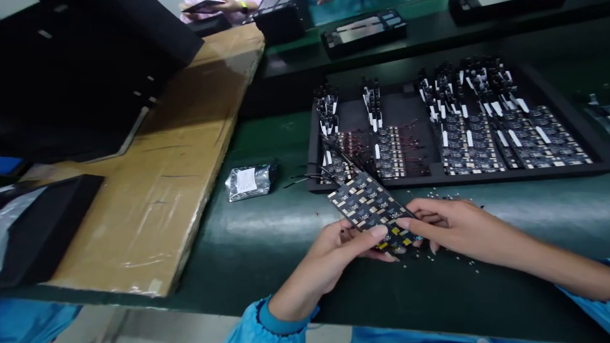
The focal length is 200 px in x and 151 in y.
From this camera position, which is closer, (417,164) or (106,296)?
(417,164)

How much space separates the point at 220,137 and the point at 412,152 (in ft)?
1.534

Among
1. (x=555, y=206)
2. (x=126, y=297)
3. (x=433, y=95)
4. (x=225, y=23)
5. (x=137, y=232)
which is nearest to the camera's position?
(x=555, y=206)

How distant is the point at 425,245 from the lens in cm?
28.4

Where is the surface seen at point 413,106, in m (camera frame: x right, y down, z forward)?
(0.220, -0.174, 0.361)

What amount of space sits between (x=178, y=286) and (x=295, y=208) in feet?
0.866

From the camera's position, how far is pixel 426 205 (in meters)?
0.241

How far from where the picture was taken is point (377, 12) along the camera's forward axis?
541 mm

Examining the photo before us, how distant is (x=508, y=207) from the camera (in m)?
0.254

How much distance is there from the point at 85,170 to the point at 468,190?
961mm

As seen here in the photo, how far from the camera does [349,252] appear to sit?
0.834ft

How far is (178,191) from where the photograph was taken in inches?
20.93

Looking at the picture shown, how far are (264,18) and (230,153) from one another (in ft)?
2.060

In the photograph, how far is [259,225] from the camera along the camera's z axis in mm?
421

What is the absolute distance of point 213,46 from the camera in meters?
0.880

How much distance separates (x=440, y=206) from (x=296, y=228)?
24.7 cm

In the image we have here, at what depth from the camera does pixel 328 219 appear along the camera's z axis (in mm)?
370

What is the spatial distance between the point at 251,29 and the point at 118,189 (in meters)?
1.012

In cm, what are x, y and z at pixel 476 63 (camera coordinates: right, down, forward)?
(32.7, -27.5, 30.5)

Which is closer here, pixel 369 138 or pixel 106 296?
pixel 369 138

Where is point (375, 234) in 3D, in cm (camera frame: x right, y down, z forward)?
(8.8, 10.1, 25.3)

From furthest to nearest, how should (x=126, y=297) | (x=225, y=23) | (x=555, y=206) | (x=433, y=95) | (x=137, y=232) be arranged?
(x=225, y=23), (x=137, y=232), (x=126, y=297), (x=433, y=95), (x=555, y=206)

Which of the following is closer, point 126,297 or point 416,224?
point 416,224
